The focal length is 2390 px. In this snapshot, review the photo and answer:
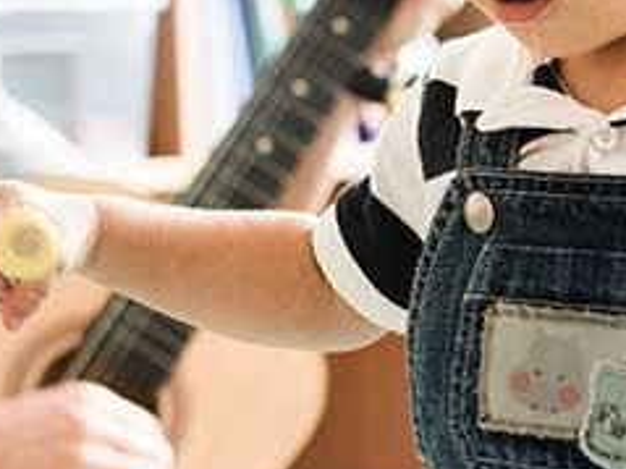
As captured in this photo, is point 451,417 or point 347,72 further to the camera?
point 347,72

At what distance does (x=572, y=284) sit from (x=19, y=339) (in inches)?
40.7

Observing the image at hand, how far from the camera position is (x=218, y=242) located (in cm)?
102

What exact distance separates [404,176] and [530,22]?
0.12m

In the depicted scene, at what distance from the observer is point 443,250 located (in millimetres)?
933

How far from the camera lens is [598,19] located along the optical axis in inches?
35.3

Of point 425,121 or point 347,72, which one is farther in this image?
point 347,72

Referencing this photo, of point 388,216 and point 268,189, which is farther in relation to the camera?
point 268,189

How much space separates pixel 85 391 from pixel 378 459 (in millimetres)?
780

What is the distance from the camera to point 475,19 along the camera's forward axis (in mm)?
2126

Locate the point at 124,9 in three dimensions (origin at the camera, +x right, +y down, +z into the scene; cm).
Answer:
(-17, -21, 220)

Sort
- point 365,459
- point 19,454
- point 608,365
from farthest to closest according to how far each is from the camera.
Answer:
point 365,459
point 19,454
point 608,365

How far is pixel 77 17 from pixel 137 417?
20.9 inches

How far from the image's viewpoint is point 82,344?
6.15 ft

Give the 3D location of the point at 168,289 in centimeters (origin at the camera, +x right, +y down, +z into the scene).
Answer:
(-6, 2, 102)

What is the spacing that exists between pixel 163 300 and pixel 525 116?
19 cm

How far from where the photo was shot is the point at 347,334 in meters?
1.03

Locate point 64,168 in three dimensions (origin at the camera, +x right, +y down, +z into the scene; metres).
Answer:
(-0.21, -0.06, 2.07)

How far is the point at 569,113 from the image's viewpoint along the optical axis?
3.03 feet

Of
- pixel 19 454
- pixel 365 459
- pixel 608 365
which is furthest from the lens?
pixel 365 459

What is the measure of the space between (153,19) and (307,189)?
0.42 metres

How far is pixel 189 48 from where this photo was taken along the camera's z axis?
222 cm

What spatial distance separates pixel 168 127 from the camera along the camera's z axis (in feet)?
7.38
